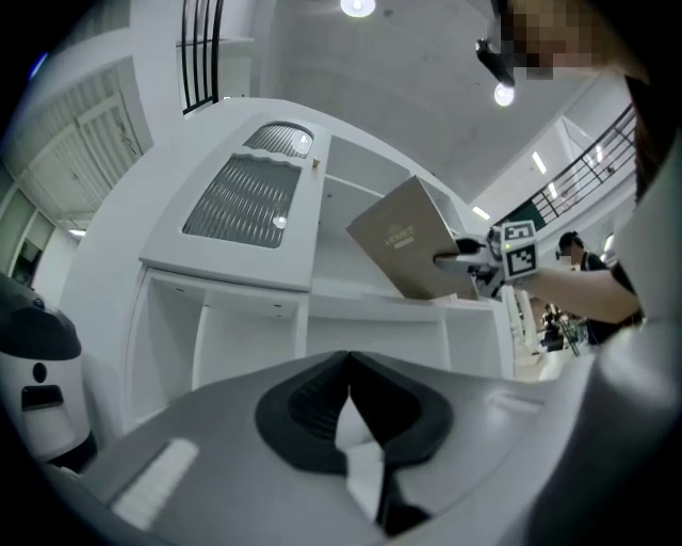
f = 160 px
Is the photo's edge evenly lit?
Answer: No, the corners fade to black around the round fisheye view.
Distance of the book located at [410, 240] from the lens in inches? Reply in plain English.
Answer: The camera's distance to the book located at [410, 240] comes out to 11.6 inches.
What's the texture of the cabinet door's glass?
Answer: Wavy, ribbed lines
Give the range difference of point [452, 181] relative to point [313, 324]. Answer in inches. Reply in plain English.
Answer: The camera's distance to point [452, 181] is greater than its distance to point [313, 324] by 144.0 inches.
What is the distance between the camera and point [213, 309] in inches? Reply in plain English.
Answer: The camera's distance to point [213, 309] comes out to 16.2 inches.
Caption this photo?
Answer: Handling a brown item at a white cabinet
What is the direct line distance between point [452, 181] and the book located at [410, 240] in inches? Reply in plain English.
Answer: In the real scene, point [452, 181] and the book located at [410, 240] are separated by 230.0 inches, point to point.
